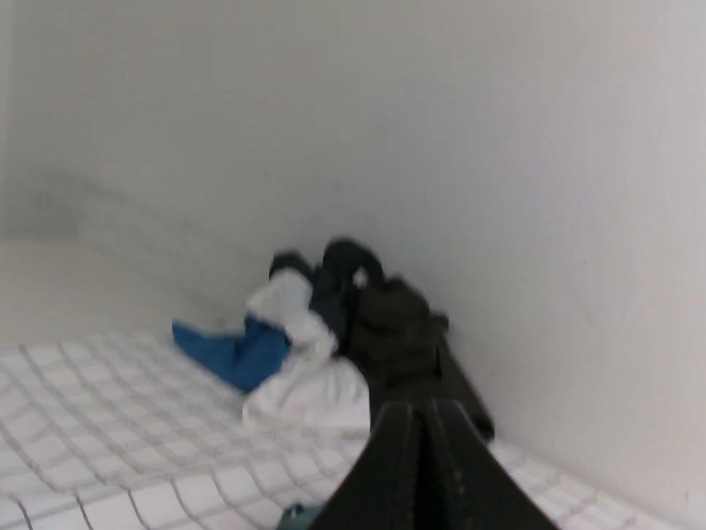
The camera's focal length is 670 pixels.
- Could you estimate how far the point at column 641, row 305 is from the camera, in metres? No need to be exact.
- 0.72 metres
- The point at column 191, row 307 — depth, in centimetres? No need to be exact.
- 119 centimetres
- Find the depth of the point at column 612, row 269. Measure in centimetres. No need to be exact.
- 74 centimetres
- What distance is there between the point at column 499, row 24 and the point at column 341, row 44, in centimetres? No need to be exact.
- 25 centimetres
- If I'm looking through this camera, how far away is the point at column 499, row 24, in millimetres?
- 794 millimetres
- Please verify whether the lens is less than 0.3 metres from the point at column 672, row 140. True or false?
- False
